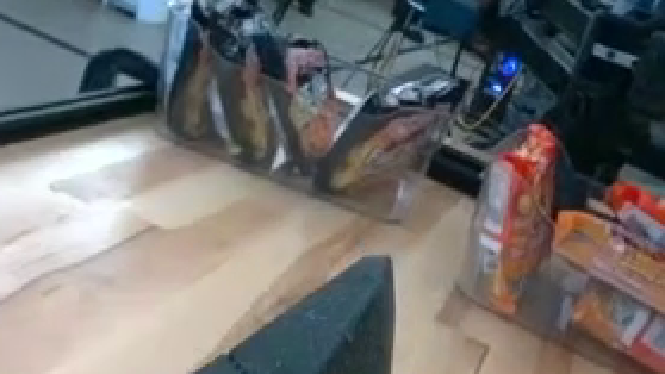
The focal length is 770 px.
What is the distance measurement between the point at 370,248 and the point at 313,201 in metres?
0.07

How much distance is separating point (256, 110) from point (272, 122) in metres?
0.02

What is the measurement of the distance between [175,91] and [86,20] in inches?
135.81

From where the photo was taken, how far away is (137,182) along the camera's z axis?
1.916ft

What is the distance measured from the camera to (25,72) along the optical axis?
304.0 cm

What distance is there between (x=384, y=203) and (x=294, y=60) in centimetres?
14.4

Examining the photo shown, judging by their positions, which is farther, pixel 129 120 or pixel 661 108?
pixel 129 120

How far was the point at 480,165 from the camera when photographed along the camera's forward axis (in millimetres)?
807

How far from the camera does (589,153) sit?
0.72 m

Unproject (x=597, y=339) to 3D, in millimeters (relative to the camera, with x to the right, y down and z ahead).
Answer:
(191, 111, 538)

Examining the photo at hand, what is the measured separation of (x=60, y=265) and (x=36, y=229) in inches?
1.54

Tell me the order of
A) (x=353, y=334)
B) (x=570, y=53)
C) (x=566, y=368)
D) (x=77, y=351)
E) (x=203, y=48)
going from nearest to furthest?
(x=353, y=334)
(x=77, y=351)
(x=566, y=368)
(x=203, y=48)
(x=570, y=53)

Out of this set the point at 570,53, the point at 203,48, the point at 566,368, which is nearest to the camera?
the point at 566,368

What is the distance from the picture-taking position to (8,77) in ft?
9.74

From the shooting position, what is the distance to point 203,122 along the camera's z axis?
2.173 ft

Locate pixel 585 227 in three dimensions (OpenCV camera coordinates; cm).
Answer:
(17.8, 2.9, 52.4)

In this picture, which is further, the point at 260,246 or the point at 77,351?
the point at 260,246

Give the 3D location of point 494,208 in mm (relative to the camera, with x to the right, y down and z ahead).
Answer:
(118, 16, 549)

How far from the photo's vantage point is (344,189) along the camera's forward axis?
65.5 cm

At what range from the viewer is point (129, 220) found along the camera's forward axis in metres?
0.53

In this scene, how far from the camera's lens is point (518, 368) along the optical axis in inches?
19.53

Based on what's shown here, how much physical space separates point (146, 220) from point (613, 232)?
0.32m

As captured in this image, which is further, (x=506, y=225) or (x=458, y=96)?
(x=458, y=96)
